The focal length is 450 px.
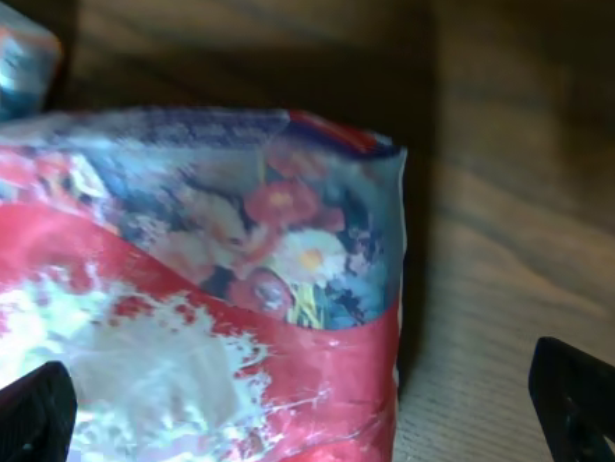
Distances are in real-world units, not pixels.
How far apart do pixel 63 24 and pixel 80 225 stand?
0.294 ft

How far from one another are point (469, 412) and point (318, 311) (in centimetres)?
8.7

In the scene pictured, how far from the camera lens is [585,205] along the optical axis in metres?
0.132

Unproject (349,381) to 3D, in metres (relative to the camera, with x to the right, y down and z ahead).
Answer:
(0.010, 0.036, 0.109)

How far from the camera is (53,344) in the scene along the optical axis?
0.365ft

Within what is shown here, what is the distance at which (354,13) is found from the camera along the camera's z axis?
0.130 m

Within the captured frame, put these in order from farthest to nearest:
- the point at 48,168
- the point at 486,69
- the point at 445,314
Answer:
1. the point at 445,314
2. the point at 486,69
3. the point at 48,168

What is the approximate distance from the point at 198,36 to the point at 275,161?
7.0 centimetres

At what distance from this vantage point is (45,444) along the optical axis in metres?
0.086

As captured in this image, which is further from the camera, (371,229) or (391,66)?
(391,66)

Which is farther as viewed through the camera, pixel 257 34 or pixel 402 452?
pixel 402 452

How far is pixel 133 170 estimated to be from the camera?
3.90 inches

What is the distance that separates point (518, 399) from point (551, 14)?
11.8 cm

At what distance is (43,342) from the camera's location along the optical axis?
0.112 m

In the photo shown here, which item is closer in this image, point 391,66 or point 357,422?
point 357,422

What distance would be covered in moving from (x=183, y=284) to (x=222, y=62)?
0.076 meters

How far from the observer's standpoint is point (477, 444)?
0.530 ft

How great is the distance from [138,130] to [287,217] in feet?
0.128

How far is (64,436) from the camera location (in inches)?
3.64

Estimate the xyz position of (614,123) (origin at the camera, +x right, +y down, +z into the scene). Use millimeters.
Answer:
(83, -29, 124)

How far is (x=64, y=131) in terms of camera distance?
0.334 feet

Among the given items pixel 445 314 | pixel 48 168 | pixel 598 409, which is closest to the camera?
pixel 598 409

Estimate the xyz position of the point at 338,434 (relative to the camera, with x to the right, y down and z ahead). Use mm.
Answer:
(7, 50, 112)
